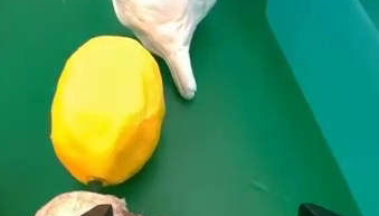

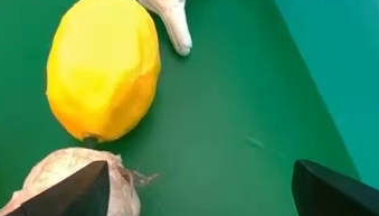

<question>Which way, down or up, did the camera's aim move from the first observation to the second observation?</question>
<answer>down</answer>
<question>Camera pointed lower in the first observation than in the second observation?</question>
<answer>no</answer>
